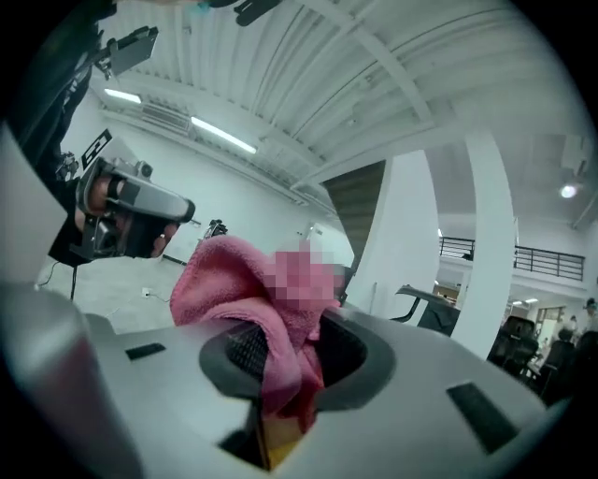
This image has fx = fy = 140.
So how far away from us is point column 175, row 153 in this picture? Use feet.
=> 7.9
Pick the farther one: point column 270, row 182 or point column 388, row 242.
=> point column 270, row 182
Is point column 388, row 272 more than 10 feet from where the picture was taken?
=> No
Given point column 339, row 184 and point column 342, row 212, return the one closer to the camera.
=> point column 339, row 184
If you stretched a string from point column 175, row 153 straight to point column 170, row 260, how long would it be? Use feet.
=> 8.2
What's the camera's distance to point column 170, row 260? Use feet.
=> 8.4
